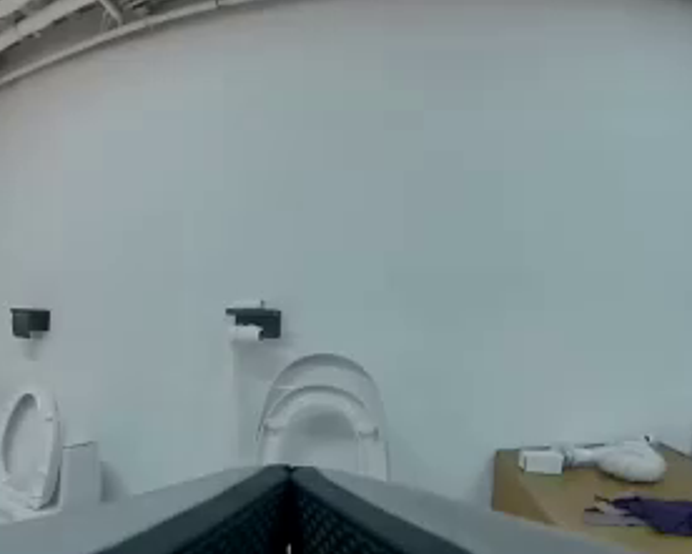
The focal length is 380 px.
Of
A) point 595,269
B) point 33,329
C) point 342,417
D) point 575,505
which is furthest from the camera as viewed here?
point 33,329

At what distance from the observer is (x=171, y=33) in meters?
1.51

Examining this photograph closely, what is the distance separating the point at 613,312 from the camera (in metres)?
1.15

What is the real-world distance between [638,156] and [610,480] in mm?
1083

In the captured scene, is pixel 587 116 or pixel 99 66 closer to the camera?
pixel 587 116

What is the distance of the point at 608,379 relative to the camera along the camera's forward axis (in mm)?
1121

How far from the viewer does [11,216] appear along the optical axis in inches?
58.97

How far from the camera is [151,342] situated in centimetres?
131.3

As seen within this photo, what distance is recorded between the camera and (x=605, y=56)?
4.138ft

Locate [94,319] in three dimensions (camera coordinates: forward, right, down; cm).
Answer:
(135.6, -103.0, 17.3)

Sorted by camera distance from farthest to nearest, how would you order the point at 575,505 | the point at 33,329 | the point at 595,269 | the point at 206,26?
1. the point at 206,26
2. the point at 33,329
3. the point at 595,269
4. the point at 575,505

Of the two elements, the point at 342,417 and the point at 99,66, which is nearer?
the point at 342,417

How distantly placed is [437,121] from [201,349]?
1.17 metres

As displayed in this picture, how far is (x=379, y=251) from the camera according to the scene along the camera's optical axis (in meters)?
1.26

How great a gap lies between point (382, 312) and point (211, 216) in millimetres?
713

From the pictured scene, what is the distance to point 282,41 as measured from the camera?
4.670 ft

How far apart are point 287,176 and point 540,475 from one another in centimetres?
123.2

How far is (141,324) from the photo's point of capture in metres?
1.33

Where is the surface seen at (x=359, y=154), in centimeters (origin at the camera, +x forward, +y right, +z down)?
(131.7, 5.3, -43.3)

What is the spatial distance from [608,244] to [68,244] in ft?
6.94

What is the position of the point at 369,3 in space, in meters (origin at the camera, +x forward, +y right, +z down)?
(1.401, 0.122, -1.131)

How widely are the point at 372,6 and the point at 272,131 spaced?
2.273 feet

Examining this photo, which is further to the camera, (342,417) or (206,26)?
(206,26)
